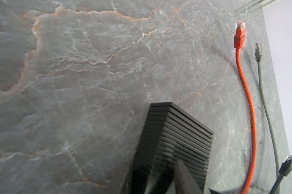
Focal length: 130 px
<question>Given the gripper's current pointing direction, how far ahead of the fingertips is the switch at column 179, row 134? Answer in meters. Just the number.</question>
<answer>0.017</answer>
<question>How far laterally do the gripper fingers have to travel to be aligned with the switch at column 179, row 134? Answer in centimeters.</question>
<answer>right: 2.4</answer>
